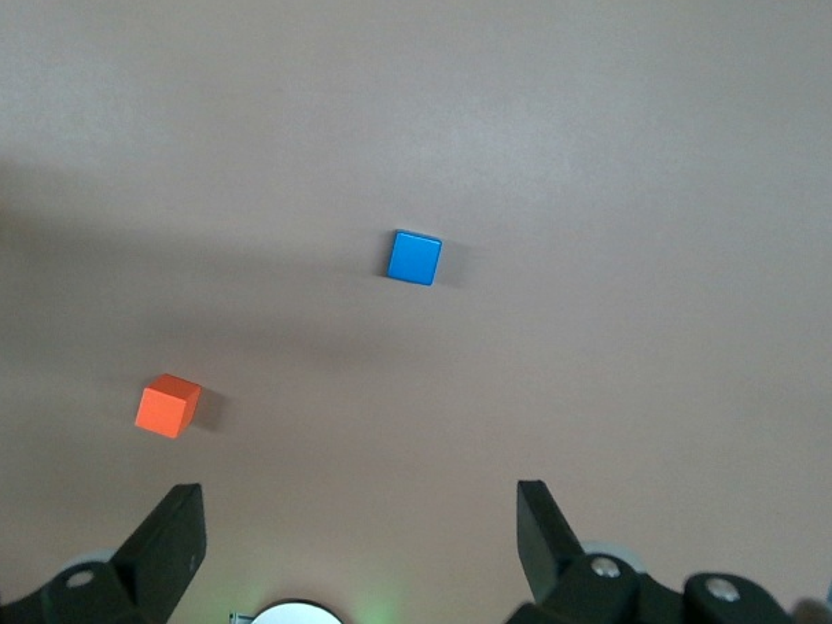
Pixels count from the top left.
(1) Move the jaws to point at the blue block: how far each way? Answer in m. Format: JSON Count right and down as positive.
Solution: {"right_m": 0.032, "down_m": -0.055}
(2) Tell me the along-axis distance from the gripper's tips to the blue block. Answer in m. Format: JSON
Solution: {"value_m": 0.414}
